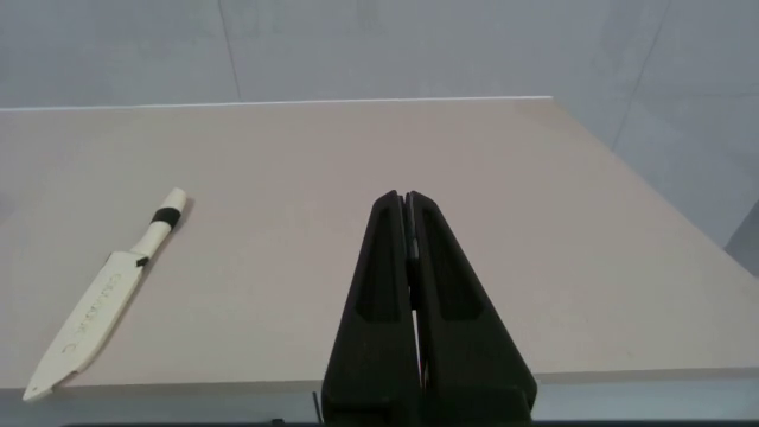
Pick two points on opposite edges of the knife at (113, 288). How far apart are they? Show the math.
Actual size ≈ 24.7 cm
Endpoints: (42, 396), (180, 189)
Size in pixels = √((180 − 42)² + (396 − 189)²) = 249 px
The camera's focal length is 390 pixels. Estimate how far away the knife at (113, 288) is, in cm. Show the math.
Distance from the camera = focal length × actual size ÷ size in pixels = 390 × 24.7 ÷ 249 = 38.7 cm
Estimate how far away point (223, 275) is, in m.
0.403
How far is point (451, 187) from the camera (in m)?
0.511
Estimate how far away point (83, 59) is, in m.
0.733
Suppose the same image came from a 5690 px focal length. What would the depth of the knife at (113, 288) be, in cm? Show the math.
Distance from the camera = focal length × actual size ÷ size in pixels = 5690 × 24.7 ÷ 249 = 564.4 cm
